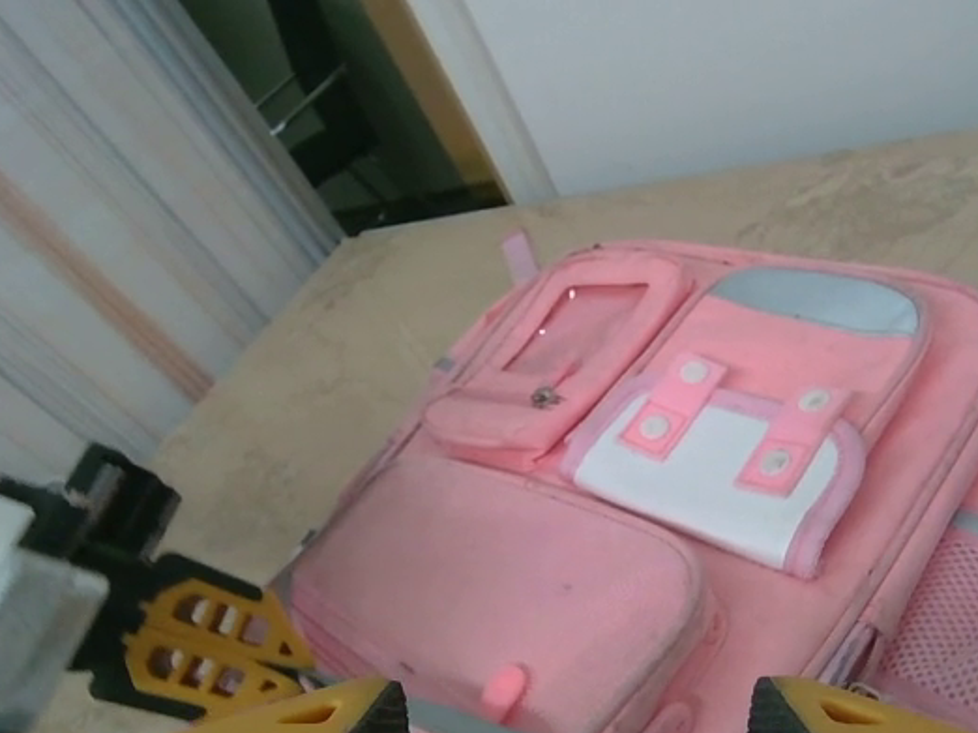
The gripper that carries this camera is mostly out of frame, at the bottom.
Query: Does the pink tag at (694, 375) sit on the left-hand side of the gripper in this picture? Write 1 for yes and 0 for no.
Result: 0
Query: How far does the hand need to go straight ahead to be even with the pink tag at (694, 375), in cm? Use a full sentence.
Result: Along the gripper's pointing direction, the pink tag at (694, 375) lies ahead of the fingertips by 23.3 cm.
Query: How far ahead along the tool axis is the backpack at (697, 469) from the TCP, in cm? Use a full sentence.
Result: Moving straight along its axis, the tool tip reaches the level of the backpack at (697, 469) after 18.4 cm.
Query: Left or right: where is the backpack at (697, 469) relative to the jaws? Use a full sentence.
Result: The side of the gripper that the backpack at (697, 469) is on is the right.
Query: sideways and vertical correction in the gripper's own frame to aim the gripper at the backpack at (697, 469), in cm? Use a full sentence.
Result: To line the gripper up with the backpack at (697, 469) in its own frame, it should move 4.3 cm right and 6.0 cm down.
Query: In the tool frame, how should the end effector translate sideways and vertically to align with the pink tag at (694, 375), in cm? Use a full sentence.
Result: Aligning the claw with the pink tag at (694, 375) in the tool frame takes 4.7 cm right and 3.9 cm down.
